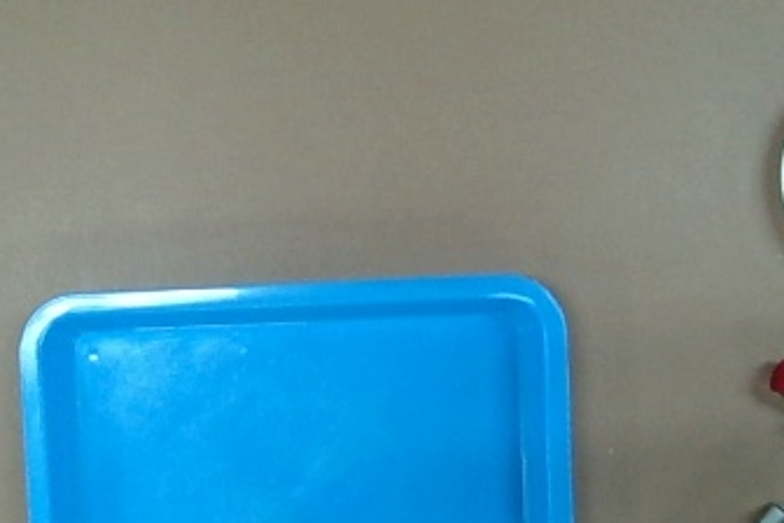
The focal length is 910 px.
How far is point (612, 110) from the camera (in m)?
0.569
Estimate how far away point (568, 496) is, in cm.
55.5
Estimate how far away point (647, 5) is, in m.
0.566
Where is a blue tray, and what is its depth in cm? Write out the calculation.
Location: (299, 489)
Endpoints: (32, 510), (570, 488)
Size in the image = √((570 − 32)² + (510 − 488)²) = 538 px
Actual size ≈ 33.2 cm
Distance from the camera = focal length × actual size / size in the image = 910 × 33.2 / 538 = 56.2 cm
